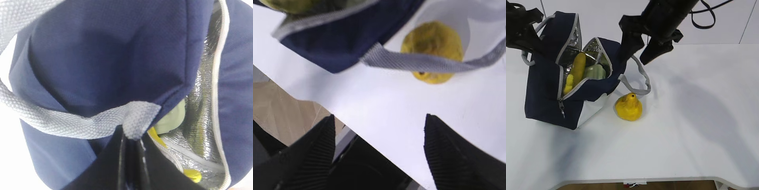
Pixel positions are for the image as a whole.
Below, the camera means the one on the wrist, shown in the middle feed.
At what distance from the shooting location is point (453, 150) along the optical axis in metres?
0.080

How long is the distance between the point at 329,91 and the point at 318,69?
0.053m

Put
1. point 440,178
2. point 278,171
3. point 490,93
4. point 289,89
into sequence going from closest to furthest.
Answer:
1. point 278,171
2. point 440,178
3. point 490,93
4. point 289,89

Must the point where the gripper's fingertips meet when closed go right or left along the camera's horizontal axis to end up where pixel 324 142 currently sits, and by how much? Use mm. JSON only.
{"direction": "left", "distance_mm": 27}

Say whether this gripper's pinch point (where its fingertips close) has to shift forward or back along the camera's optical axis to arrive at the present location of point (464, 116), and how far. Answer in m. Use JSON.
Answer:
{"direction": "forward", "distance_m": 0.161}

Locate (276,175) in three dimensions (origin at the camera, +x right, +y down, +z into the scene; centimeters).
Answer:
(-3.3, 2.8, 6.3)

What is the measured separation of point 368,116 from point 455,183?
0.274 meters

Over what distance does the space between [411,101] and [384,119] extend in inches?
2.28

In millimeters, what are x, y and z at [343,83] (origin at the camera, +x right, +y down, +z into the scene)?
(-71, -8, 369)

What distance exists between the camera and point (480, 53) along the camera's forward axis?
0.901 ft

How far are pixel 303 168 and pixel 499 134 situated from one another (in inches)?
10.61

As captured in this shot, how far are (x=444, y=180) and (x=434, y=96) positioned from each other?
219 millimetres

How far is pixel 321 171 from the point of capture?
0.096 m

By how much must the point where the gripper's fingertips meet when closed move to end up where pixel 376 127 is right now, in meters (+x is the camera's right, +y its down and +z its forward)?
(-0.005, 0.045, 0.219)

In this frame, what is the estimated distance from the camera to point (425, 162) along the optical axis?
12.02 inches

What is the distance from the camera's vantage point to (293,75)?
16.62 inches

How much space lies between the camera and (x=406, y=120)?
31.8 centimetres

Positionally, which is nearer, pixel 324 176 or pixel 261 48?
pixel 324 176

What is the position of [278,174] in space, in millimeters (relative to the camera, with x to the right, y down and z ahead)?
(-33, 28, 64)

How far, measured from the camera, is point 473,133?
27.7 cm

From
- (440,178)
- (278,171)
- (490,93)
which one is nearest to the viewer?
(278,171)

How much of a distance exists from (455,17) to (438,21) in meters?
0.024

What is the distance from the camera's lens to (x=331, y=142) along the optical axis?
0.359 ft

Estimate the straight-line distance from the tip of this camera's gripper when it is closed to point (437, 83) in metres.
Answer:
0.146

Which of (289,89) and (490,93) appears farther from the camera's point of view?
(289,89)

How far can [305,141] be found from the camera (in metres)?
0.088

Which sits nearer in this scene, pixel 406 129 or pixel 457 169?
pixel 457 169
